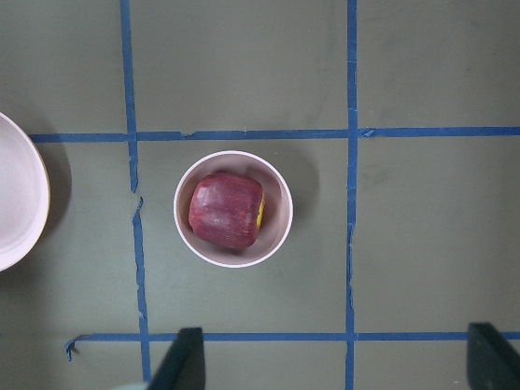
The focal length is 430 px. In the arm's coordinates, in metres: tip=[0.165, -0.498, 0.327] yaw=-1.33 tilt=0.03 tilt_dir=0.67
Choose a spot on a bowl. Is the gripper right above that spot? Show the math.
Bowl: at (235, 161)
Where the gripper would land: (317, 208)
Gap right in the image ≈ -0.086 m
Gap up in the image ≈ 0.055 m
Image right, in the arm's axes = (cos(yaw), sin(yaw)) = (cos(-1.33), sin(-1.33)) = (0.238, -0.971)
Image up, in the arm's axes = (-sin(yaw), cos(yaw)) = (0.971, 0.238)
Move = gap right * image right + gap up * image up = -0.086 * (0.238, -0.971) + 0.055 * (0.971, 0.238) = (0.033, 0.097) m
New position = tip + move = (0.165, -0.498) + (0.033, 0.097) = (0.198, -0.401) m
Distance to move = sqrt(0.033^2 + 0.097^2) = 0.102 m
Lined up (within 0.02 m)? 0.102 >= 0.02, so no
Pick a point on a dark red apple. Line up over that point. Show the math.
Dark red apple: at (227, 201)
Where the gripper would land: (317, 208)
Gap right in the image ≈ -0.090 m
Gap up in the image ≈ 0.017 m
Image right, in the arm's axes = (cos(yaw), sin(yaw)) = (cos(-1.33), sin(-1.33)) = (0.238, -0.971)
Image up, in the arm's axes = (-sin(yaw), cos(yaw)) = (0.971, 0.238)
Move = gap right * image right + gap up * image up = -0.090 * (0.238, -0.971) + 0.017 * (0.971, 0.238) = (-0.005, 0.091) m
New position = tip + move = (0.165, -0.498) + (-0.005, 0.091) = (0.160, -0.407) m
Distance to move = sqrt((-0.005)^2 + 0.091^2) = 0.091 m
Lined up to begin with (within 0.02 m)? 0.091 >= 0.02, so no
